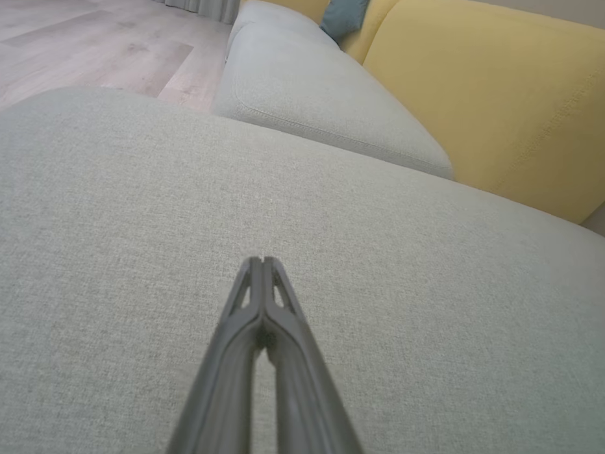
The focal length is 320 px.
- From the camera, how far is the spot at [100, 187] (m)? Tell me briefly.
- Measured from the camera, the spot at [100, 187] is 0.238 m away.
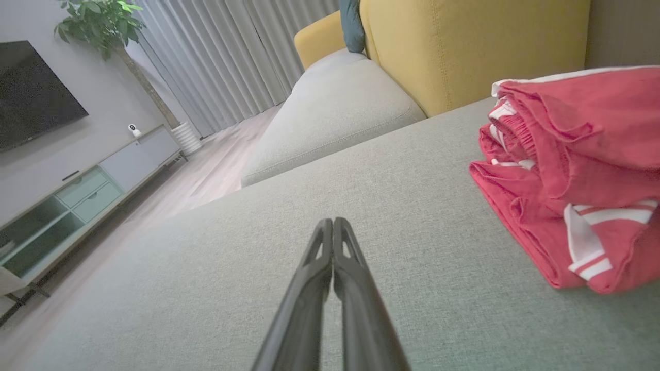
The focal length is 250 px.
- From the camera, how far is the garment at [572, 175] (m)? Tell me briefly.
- Measured from the camera, the garment at [572, 175] is 0.146 m away.
